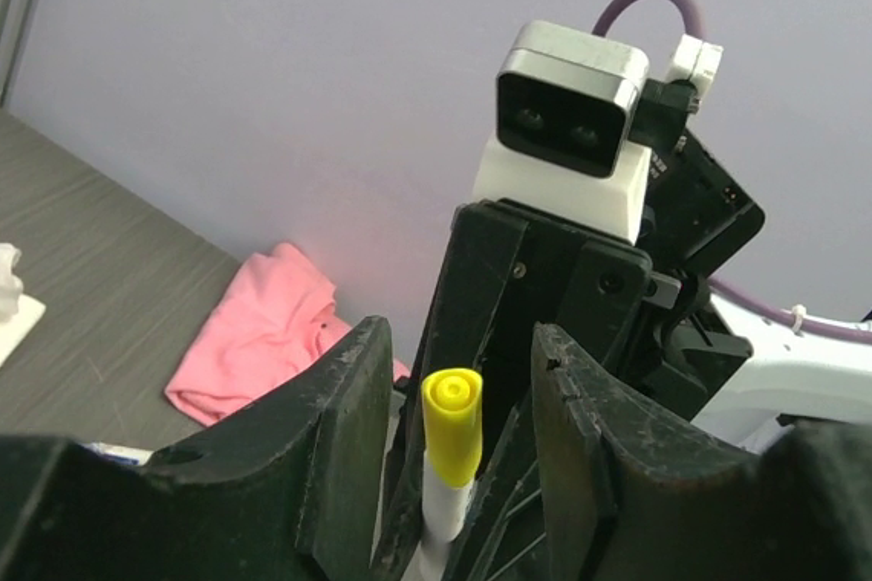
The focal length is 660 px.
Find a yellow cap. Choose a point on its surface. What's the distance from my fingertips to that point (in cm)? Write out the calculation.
Where the fingertips would meet: at (458, 327), depth: about 14.9 cm
Yellow cap: at (453, 386), depth: about 13.3 cm
Forward = object depth - fingertip depth = 13.3 - 14.9 = -1.6 cm
Right of the fingertips: about -0.1 cm
Down from the fingertips: about 1.0 cm
Straight-line distance = sqrt(forward^2 + right^2 + down^2) = sqrt((-1.6)^2 + (-0.1)^2 + 1.0^2) = 1.9 cm
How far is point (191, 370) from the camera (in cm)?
61.8
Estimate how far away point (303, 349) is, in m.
0.713
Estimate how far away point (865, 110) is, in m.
0.647
